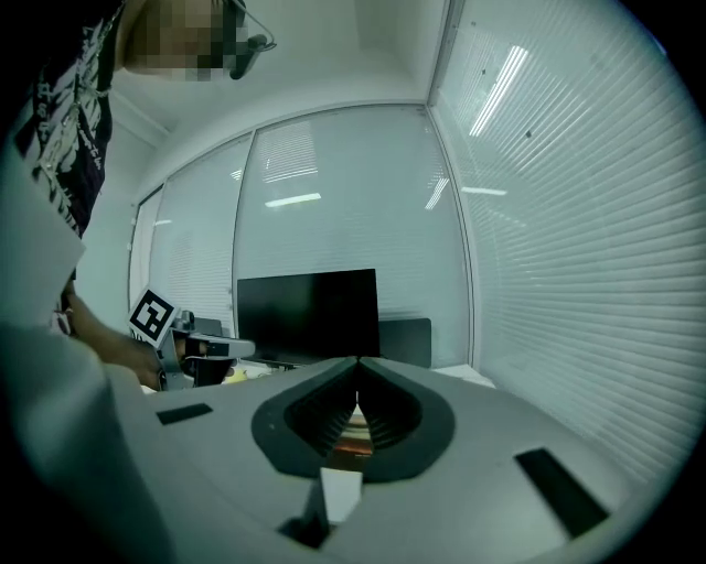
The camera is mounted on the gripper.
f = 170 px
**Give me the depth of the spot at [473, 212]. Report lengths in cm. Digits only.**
62.4

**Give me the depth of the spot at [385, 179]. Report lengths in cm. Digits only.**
77.4

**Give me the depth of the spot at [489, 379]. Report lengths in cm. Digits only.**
50.2

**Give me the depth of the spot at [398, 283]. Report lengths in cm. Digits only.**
73.9

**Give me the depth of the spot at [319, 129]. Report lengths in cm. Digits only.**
84.8

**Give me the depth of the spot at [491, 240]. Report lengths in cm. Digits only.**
53.7

